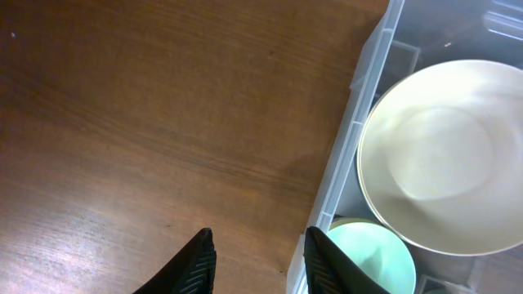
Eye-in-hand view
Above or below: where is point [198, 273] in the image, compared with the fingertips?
below
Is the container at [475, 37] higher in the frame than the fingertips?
yes
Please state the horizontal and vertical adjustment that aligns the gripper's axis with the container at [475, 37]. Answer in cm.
right 22.8; up 5.4
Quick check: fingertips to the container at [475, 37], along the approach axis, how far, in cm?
23.6
